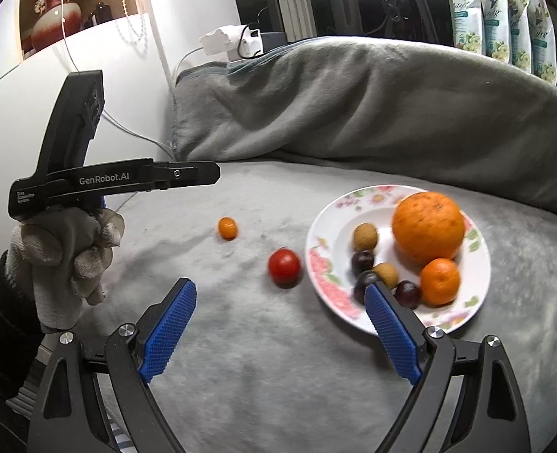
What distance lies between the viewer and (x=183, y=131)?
0.43m

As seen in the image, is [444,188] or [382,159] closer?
[444,188]

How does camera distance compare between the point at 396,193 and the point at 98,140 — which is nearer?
the point at 396,193

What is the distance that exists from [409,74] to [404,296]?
0.25 metres

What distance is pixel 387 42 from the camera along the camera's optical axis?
0.20 meters

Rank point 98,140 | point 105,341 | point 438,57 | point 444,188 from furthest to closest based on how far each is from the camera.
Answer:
point 98,140
point 444,188
point 438,57
point 105,341

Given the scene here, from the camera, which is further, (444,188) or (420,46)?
(444,188)

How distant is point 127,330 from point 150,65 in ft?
1.78

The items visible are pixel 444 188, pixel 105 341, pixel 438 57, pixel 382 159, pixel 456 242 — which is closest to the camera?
pixel 105 341

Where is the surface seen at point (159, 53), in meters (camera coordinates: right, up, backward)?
(-0.271, 0.388, -0.370)

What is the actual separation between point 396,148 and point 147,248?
1.222ft

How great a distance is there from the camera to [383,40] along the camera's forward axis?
0.686ft

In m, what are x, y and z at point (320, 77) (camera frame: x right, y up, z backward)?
(0.059, 0.206, -0.275)

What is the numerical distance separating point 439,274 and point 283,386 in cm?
14.3

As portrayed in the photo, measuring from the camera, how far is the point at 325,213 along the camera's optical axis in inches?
9.23

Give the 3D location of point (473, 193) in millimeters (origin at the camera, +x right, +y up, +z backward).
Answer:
(279, 45, -247)

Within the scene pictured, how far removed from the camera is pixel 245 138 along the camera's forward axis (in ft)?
1.30

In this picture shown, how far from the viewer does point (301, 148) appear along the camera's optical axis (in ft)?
1.21

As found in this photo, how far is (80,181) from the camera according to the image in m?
0.10

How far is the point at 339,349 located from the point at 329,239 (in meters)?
0.10

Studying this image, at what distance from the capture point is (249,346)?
0.17m

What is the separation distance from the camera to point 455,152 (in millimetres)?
241

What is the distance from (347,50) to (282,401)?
378mm
